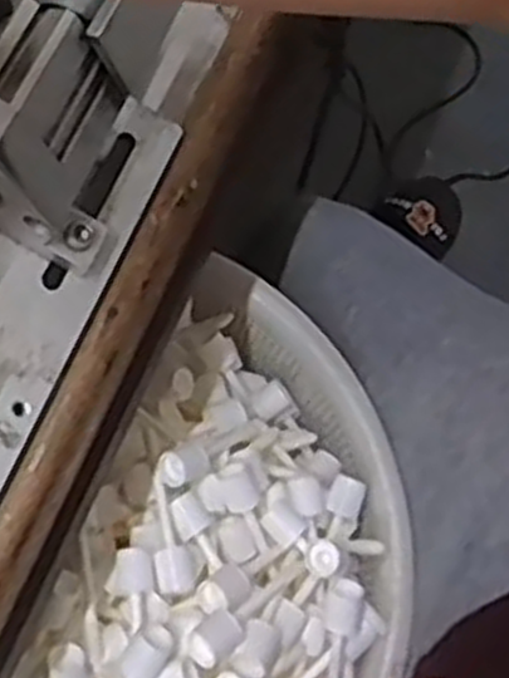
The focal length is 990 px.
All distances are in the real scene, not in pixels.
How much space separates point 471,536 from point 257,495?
109 millimetres

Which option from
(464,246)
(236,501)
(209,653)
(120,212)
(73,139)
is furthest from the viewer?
(464,246)

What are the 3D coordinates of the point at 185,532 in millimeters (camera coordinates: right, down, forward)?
(-36, 96, 524)

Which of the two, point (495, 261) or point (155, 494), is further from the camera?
point (495, 261)

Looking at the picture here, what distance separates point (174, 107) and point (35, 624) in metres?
0.255

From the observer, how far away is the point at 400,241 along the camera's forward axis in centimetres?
68.9

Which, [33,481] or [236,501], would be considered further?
[236,501]

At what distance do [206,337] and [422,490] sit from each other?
0.477ft

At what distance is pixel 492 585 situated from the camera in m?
0.521

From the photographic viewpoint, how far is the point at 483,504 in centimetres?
53.7

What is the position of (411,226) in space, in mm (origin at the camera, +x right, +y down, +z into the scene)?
(186, -135, 1197)

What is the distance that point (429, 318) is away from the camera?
0.615 metres

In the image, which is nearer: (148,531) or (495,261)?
(148,531)

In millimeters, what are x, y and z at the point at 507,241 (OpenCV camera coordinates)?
(336, -133, 1360)

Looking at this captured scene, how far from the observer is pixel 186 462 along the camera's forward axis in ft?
1.738

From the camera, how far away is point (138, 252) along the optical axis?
1.361 feet

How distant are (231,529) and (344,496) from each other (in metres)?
0.065

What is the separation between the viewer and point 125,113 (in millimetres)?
417

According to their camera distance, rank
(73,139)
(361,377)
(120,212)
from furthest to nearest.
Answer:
(361,377), (120,212), (73,139)

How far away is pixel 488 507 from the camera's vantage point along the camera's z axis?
21.08 inches

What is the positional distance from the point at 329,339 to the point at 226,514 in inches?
4.96

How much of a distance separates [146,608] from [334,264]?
10.00 inches

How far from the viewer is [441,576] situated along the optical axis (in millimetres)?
540
